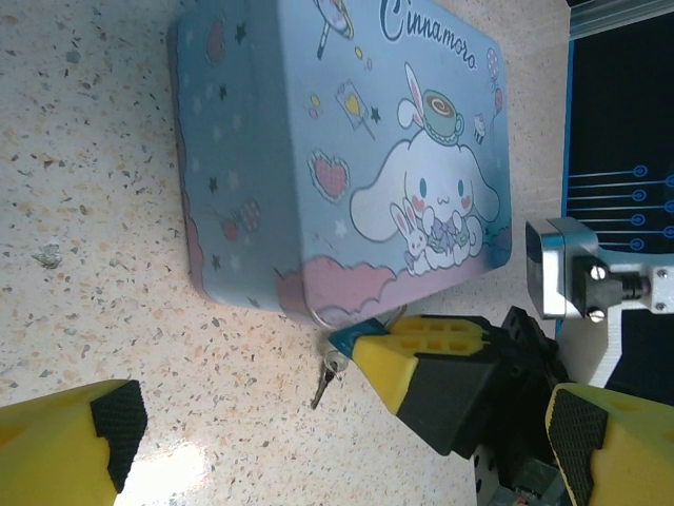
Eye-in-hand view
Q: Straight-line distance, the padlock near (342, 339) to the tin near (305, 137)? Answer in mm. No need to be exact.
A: 133
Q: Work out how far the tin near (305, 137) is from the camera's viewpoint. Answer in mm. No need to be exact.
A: 128
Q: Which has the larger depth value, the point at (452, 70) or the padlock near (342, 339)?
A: padlock near (342, 339)
